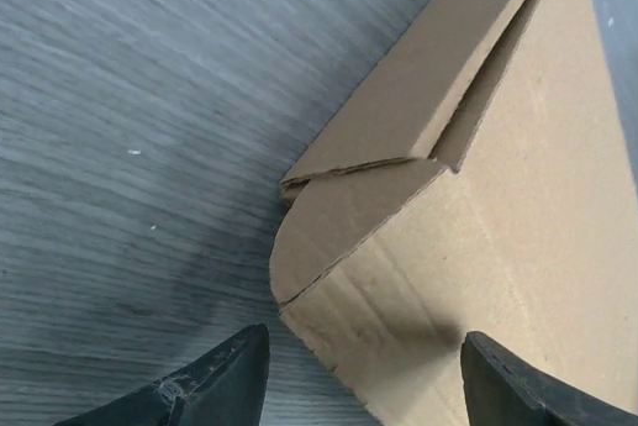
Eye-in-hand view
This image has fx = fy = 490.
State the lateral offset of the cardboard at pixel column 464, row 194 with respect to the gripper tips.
Right 3.0 cm.

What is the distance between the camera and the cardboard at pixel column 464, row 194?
Roughly 13.9 cm.

